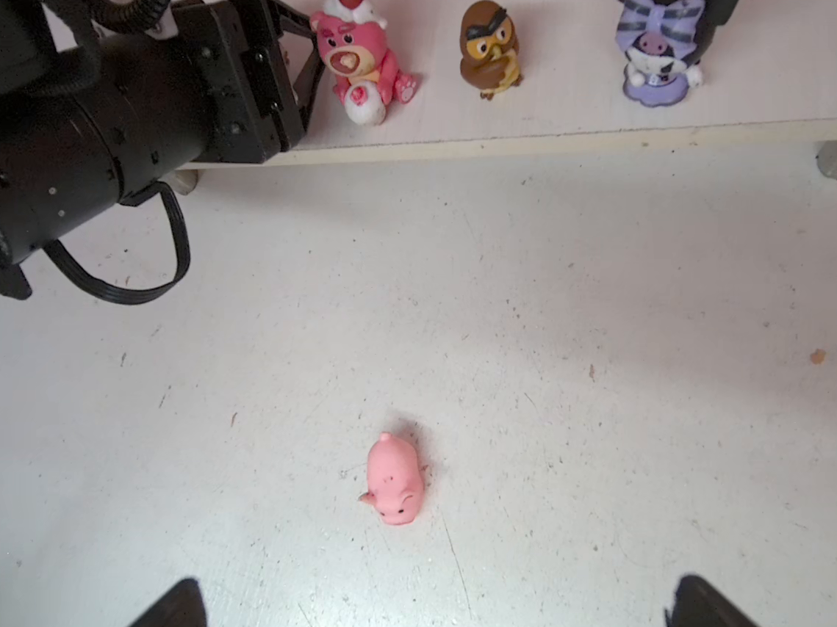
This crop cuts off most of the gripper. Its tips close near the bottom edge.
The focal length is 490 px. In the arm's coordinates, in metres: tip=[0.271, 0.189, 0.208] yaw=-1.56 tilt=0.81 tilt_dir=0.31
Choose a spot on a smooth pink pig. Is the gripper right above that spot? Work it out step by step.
Smooth pink pig: at (395, 481)
Spot straight below the gripper: (540, 529)
Error right in the image ≈ -0.079 m
Error up in the image ≈ 0.023 m
Image right, in the arm's axes = (cos(yaw), sin(yaw)) = (cos(-1.56), sin(-1.56)) = (0.011, -1.000)
Image up, in the arm's axes = (-sin(yaw), cos(yaw)) = (1.000, 0.011)
Move = error right · image right + error up · image up = -0.079 · (0.011, -1.000) + 0.023 · (1.000, 0.011) = (0.022, 0.079) m
Goal = tip + move = (0.271, 0.189) + (0.022, 0.079) = (0.293, 0.268) m
Length of the move = √(0.022² + 0.079²) = 0.082 m
Lined up (within 0.02 m)? 0.082 ≥ 0.02, so no
